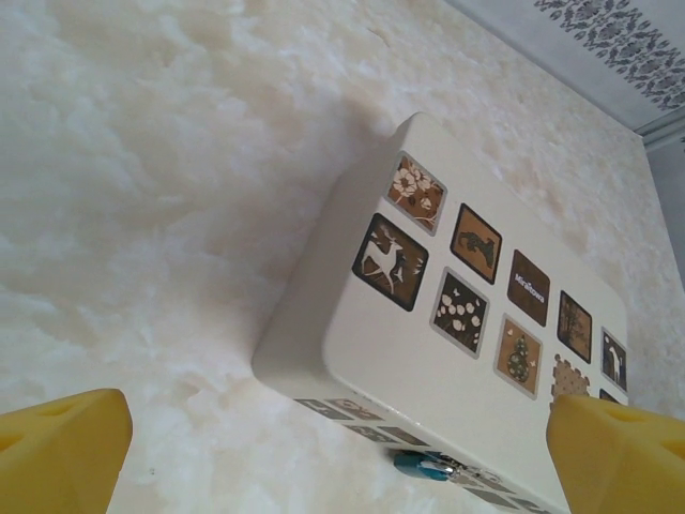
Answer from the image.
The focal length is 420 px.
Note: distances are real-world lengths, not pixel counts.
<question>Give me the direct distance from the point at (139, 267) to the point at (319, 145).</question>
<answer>161 mm</answer>
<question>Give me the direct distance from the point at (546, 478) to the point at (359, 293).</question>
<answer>153 mm</answer>
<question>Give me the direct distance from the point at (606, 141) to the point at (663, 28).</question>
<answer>159 mm</answer>
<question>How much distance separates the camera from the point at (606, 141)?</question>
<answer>646 mm</answer>
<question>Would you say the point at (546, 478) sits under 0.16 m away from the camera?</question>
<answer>No</answer>
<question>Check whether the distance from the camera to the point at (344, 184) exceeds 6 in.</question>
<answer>Yes</answer>
